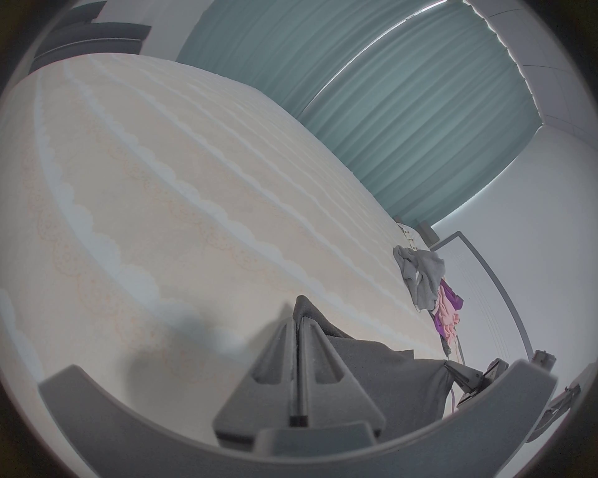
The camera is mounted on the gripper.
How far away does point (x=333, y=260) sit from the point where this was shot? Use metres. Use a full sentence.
Seen from the camera, point (x=333, y=260) lies at a depth of 0.20m.
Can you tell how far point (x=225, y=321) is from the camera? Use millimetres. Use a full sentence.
The distance from the camera to point (x=225, y=321) is 82mm.
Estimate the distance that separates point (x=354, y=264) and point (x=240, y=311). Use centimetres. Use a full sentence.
The segment joining point (x=354, y=264) and point (x=240, y=311) has a length of 18cm.
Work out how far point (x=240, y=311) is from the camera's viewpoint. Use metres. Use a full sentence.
In this image, the depth of point (x=240, y=311) is roughly 0.09m.
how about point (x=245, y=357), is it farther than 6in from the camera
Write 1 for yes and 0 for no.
0
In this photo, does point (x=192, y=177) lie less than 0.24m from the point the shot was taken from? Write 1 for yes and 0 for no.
1
